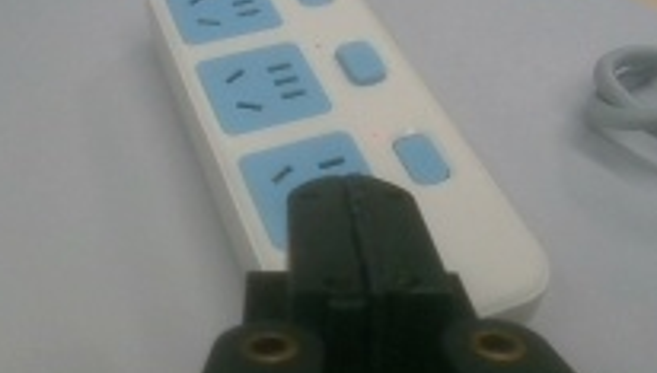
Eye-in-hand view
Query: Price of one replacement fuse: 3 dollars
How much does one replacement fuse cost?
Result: One replacement fuse costs 3 dollars.
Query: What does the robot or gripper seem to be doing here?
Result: It seems to be working at a power strip, perhaps to plug something in or press a switch.
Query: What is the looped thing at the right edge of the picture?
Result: A coiled cable
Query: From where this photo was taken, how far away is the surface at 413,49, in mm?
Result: 276 millimetres
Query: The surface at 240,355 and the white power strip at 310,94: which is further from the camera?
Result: the white power strip at 310,94
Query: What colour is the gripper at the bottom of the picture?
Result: The gripper is black.
